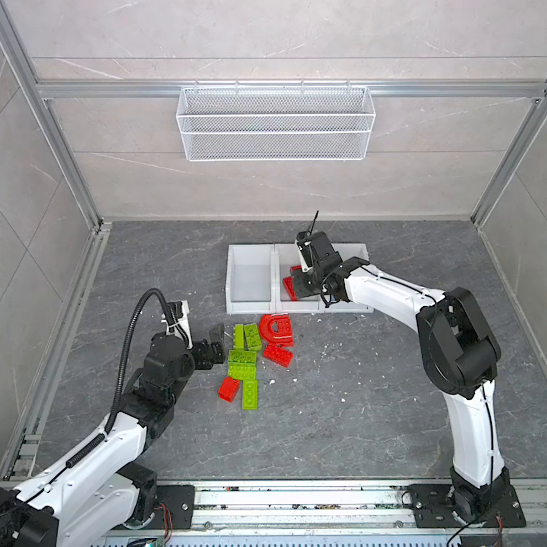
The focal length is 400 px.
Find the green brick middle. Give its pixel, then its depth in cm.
(236, 356), 93.1 cm
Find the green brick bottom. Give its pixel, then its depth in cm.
(250, 389), 89.2 cm
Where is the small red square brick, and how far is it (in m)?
(227, 390), 0.888 m
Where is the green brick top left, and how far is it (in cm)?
(238, 330), 96.2 cm
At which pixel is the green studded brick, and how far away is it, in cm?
(238, 371), 91.7 cm
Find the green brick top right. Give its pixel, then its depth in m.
(251, 332), 0.972 m
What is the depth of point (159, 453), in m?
0.814
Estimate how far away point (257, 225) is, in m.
1.223
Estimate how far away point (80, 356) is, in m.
0.949
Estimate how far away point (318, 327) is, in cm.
100.2
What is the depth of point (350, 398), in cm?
88.8
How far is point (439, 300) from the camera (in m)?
0.580
